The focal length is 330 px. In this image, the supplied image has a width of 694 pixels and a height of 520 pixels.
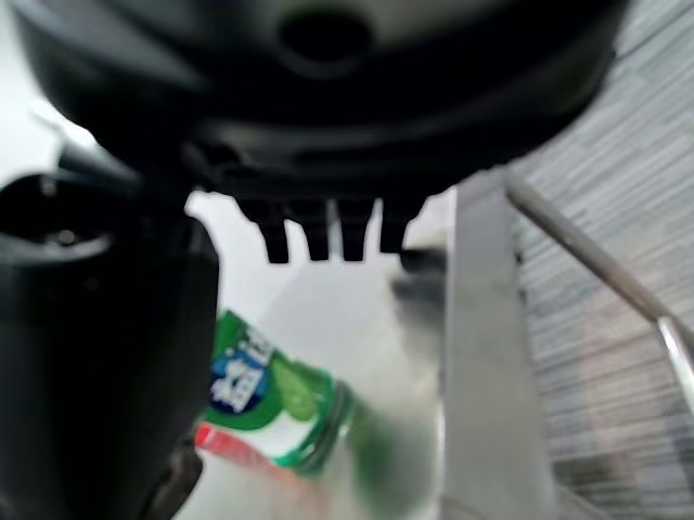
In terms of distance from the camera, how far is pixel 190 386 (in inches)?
2.65

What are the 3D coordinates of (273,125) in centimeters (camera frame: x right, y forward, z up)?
(-1.2, 5.6, 2.5)

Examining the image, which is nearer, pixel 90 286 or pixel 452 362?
pixel 90 286

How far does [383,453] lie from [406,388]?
0.021m

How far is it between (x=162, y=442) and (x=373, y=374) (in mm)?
90

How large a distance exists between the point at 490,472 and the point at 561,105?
89mm

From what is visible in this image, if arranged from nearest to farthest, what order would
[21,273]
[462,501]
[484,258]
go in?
[21,273] → [462,501] → [484,258]

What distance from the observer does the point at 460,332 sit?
11.1 centimetres

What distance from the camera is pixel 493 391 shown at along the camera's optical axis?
0.103 m

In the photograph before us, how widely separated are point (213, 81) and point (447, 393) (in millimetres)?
92

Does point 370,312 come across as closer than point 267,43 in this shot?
No

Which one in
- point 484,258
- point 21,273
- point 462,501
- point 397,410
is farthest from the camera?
point 484,258

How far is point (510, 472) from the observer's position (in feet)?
0.295

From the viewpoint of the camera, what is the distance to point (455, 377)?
99mm

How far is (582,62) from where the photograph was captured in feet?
0.176

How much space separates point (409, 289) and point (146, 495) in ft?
0.397

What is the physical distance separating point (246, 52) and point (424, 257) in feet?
0.419

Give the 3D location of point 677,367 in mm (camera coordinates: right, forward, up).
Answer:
(730, 711, -213)

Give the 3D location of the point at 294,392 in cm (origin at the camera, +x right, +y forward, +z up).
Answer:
(-2.2, 13.9, -5.2)

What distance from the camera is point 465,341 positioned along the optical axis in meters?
0.109

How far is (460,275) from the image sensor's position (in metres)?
0.129

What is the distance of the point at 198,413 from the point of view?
2.83 inches

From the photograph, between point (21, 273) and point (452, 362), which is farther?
point (452, 362)
